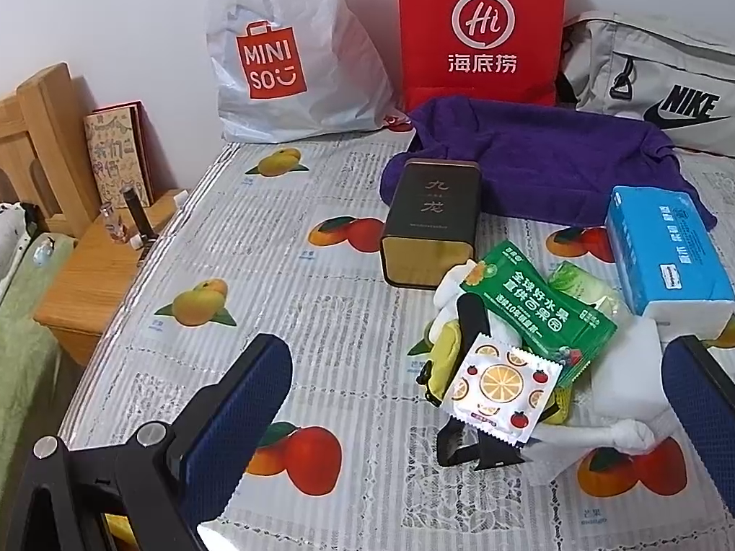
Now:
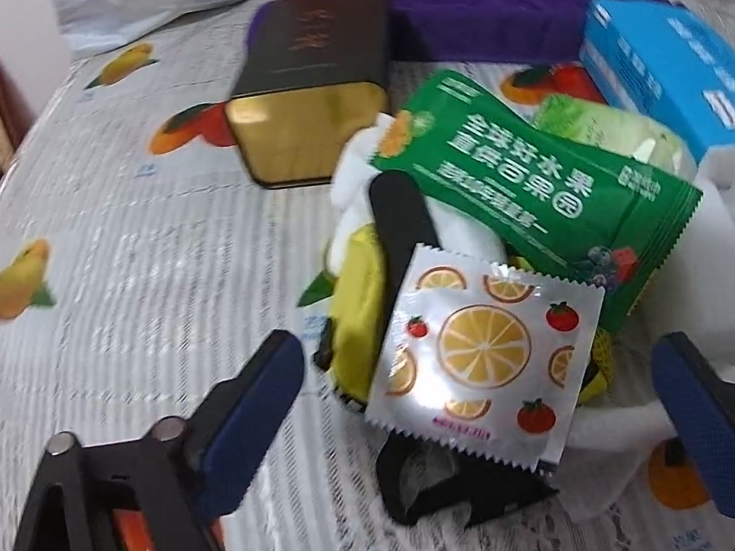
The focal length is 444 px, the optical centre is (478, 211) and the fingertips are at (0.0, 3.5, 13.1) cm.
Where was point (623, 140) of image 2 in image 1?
[592, 295]
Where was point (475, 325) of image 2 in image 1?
[499, 373]
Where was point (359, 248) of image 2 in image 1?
[449, 330]
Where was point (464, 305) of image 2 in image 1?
[496, 363]
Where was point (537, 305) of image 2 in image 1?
[530, 369]
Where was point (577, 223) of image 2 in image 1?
[556, 334]
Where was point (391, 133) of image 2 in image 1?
[473, 272]
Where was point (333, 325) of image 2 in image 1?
[431, 364]
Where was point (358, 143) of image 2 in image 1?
[453, 273]
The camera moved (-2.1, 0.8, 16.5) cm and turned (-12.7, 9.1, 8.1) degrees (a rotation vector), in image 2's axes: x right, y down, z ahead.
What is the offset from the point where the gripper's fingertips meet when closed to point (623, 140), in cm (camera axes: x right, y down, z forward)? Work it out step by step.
In image 1: (592, 295)
Lens distortion: small
With the camera's turn undone = (592, 295) rotated by (12.7, -9.1, -8.1) degrees = (521, 184)
Shift in x = 521 - 623 = -102 px
Pixels from centre = 521 - 478 = 43 px
Depth = (focal length × move right - pixels from centre × move ahead) / shift = (444 × (-2.1) - 43 × 16.5) / (-102) = (-932.4 - 709.5) / (-102) = -1641.9 / (-102) = 16.1 cm
Right of the camera ≈ 5.5 cm
Down from the camera ≈ -2.7 cm
From the fingertips = (right, down, depth) - fingertips = (5.5, -2.7, 16.1) - (0.0, 3.5, 13.1) = (5.5, -6.2, 3.0) cm
Between the fingers? no
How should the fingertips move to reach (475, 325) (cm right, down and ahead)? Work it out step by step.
In image 1: (499, 373)
Lens distortion: too large to triangulate
Depth by eye ≈ 13.7 cm
Right of the camera = (x - centre x) × depth / focal length = (475 - 478) × 13.7 / 444 = -0.1 cm
Down from the camera = (y - centre y) × depth / focal length = (325 - 211) × 13.7 / 444 = 3.5 cm
From the fingertips = (right, down, depth) - fingertips = (-0.1, 3.5, 13.7) - (0.0, 3.5, 13.1) = (-0.1, 0.0, 0.6) cm
Between the fingers? maybe
